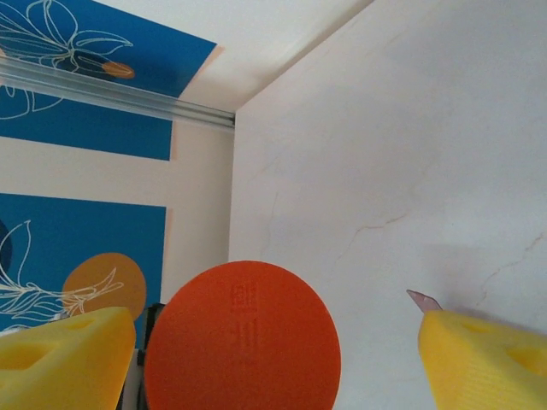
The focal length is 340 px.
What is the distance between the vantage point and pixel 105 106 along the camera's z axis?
2.372 feet

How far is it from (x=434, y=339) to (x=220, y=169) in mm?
790

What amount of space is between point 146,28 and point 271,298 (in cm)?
57.0

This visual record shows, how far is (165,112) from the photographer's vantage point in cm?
77.7

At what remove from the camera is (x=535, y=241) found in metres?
0.251

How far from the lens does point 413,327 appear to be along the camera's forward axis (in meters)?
0.333

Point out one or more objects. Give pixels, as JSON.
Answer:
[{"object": "round orange cap", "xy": [242, 337]}]

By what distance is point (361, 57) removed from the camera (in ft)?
1.431

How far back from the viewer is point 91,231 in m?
0.687

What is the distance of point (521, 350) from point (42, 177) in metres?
0.776

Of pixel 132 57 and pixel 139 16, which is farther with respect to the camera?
pixel 132 57

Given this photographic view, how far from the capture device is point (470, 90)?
1.002ft

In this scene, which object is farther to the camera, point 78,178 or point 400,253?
point 78,178

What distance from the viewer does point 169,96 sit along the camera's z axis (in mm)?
764

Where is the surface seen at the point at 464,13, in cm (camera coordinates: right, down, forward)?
(18.4, -18.3, 31.7)

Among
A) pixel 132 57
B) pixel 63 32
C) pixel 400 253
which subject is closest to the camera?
pixel 400 253

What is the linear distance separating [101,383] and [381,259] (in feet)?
1.123

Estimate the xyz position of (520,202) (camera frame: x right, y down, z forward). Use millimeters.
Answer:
(196, -2, 262)
